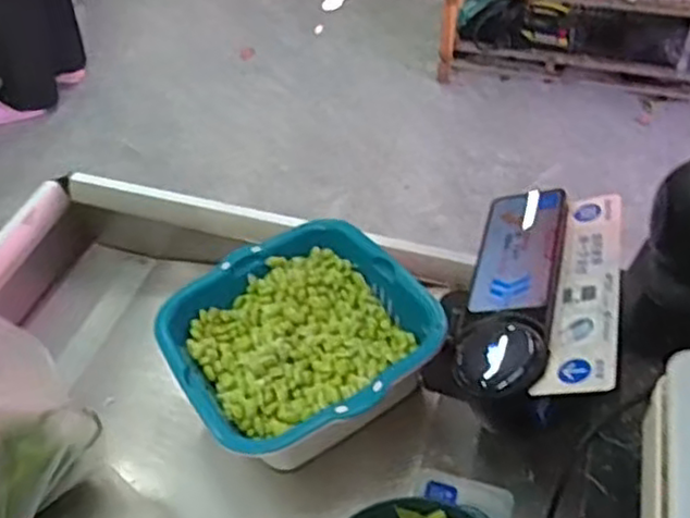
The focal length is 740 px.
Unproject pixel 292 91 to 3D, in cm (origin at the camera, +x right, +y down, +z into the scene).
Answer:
(-19.1, -60.3, 266.0)

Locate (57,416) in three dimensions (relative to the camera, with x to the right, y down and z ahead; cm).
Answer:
(-24.1, 13.2, 61.6)

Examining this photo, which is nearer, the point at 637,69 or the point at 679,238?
the point at 679,238

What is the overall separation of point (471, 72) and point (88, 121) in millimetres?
1350

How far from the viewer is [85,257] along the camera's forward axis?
0.92 m

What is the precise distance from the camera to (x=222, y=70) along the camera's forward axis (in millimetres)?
2747

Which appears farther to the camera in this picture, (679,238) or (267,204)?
(267,204)

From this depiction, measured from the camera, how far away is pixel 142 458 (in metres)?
0.70

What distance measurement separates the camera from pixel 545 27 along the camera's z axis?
2697mm

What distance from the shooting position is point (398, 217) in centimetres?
218.8

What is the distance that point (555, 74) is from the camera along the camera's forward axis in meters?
2.65

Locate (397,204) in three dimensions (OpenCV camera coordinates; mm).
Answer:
(160, -167, 2238)

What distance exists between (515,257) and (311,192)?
1.62 metres

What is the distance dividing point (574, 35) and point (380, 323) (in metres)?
2.33

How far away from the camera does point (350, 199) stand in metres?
2.22

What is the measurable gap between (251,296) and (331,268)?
8.6 centimetres

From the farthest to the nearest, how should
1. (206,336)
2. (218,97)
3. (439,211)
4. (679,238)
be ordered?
(218,97), (439,211), (206,336), (679,238)

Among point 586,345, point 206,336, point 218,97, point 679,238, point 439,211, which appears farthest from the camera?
point 218,97

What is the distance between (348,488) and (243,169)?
70.65 inches

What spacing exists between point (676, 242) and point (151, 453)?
0.50 meters

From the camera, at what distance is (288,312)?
2.380 feet

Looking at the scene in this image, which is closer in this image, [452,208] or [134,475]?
[134,475]

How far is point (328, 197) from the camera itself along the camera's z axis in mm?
2225
